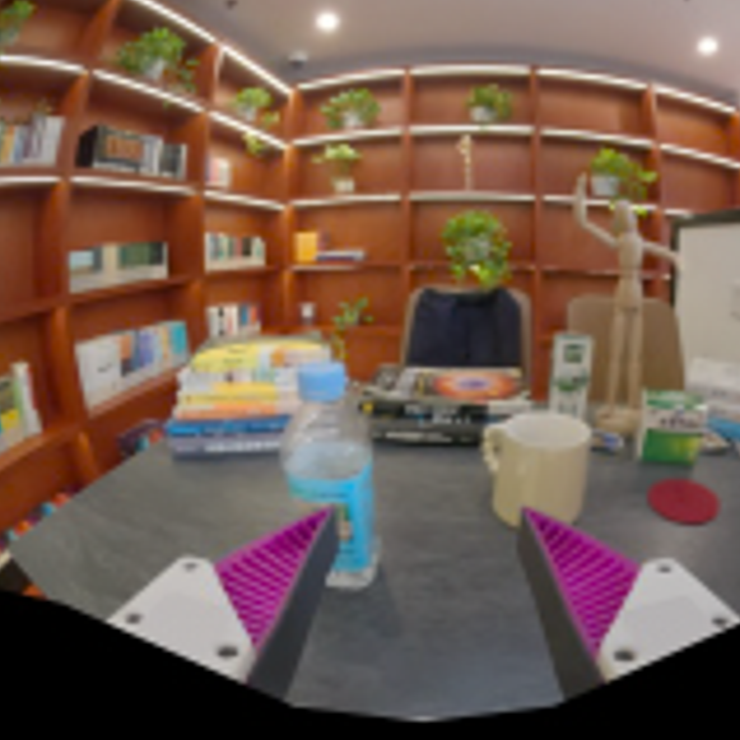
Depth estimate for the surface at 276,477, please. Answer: I'd say 0.45m.
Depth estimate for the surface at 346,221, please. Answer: I'd say 2.57m.
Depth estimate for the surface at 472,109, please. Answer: I'd say 2.03m.
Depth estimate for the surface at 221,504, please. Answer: I'd say 0.39m.
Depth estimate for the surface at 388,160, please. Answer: I'd say 2.36m.
